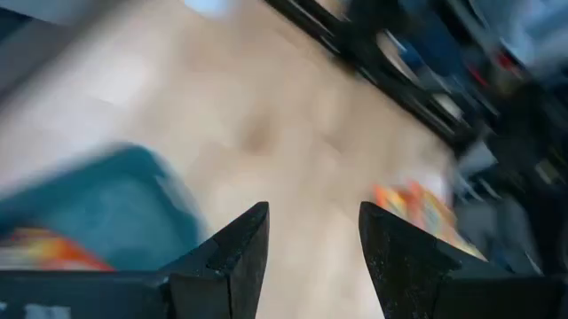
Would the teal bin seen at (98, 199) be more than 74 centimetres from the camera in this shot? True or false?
false
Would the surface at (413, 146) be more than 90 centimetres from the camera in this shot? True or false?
false
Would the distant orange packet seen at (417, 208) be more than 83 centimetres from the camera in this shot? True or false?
false
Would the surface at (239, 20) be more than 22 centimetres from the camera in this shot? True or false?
true
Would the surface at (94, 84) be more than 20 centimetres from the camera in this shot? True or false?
true
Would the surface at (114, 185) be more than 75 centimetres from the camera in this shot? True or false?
false
